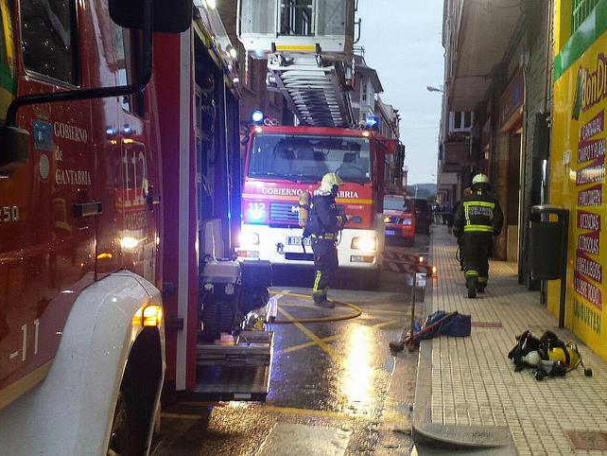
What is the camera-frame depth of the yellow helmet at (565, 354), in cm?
645.7
